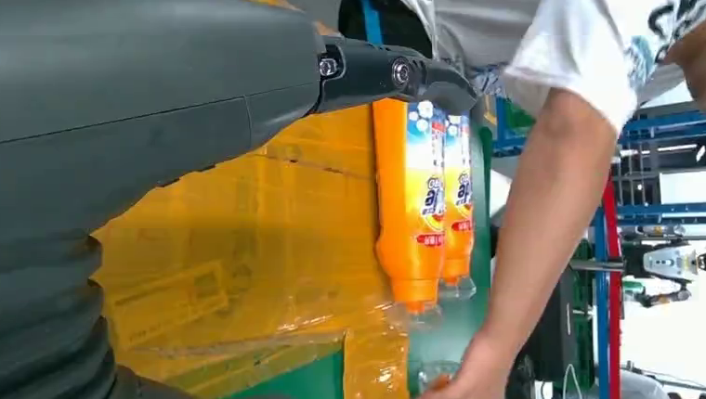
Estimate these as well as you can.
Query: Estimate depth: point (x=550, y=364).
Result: 71 cm
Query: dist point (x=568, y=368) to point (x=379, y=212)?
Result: 59 cm
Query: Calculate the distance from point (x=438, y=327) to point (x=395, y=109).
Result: 29 cm
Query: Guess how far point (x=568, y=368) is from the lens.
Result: 74 cm
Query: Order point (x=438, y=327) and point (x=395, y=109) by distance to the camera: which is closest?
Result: point (x=395, y=109)
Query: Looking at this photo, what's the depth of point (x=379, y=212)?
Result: 41 cm
